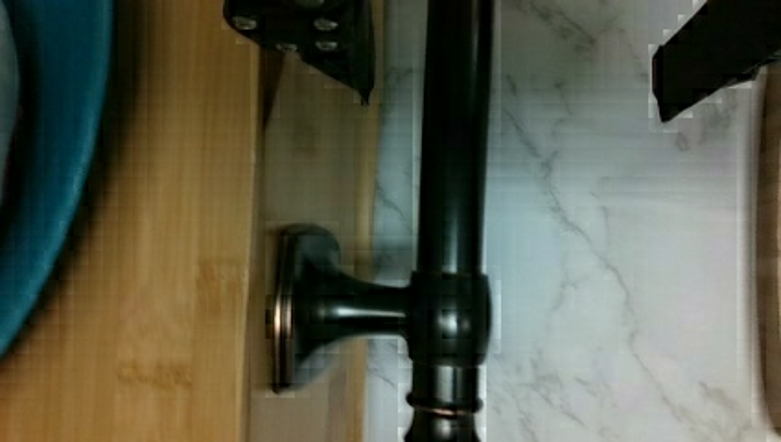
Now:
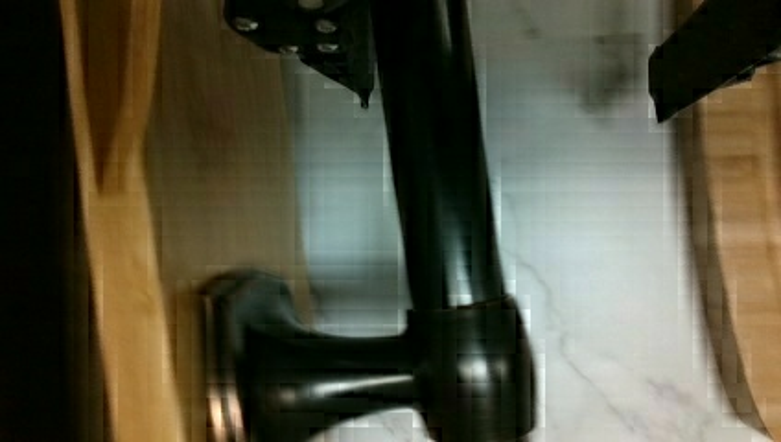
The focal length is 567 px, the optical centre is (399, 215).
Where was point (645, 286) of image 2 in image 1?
[712, 303]
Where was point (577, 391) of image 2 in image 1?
[637, 380]
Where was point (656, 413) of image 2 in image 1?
[703, 411]
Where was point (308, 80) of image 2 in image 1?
hidden
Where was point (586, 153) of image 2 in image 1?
[680, 184]
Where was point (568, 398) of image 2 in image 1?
[628, 384]
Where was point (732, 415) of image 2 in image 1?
[769, 425]
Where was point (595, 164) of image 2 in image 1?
[686, 194]
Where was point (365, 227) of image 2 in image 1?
hidden
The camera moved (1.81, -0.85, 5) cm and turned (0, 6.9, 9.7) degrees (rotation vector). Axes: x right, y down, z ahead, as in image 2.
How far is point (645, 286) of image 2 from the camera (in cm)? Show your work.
Same point in image 1: (712, 303)
Lens distortion: small
Corrected for the turn = (712, 303) rotated by (0, -6.9, -9.7) degrees = (638, 253)
Shift in y = 253 - 286 = -33 px
Pixels from centre = 253 - 215 = 38 px
Depth = (focal length * move down - pixels from centre * move ahead) / shift = (567 * (-0.85) - 38 * 5) / (-33) = (-481.95 - 190) / (-33) = -671.95 / (-33) = 20.4 cm
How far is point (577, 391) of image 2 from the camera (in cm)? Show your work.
Same point in image 1: (637, 380)
Lens distortion: small
Corrected for the turn = (637, 380) rotated by (0, -6.9, -9.7) degrees = (583, 338)
Shift in y = 338 - 391 = -53 px
Pixels from centre = 338 - 215 = 123 px
Depth = (focal length * move down - pixels from centre * move ahead) / shift = (567 * (-0.85) - 123 * 5) / (-53) = (-481.95 - 615) / (-53) = -1096.95 / (-53) = 20.7 cm
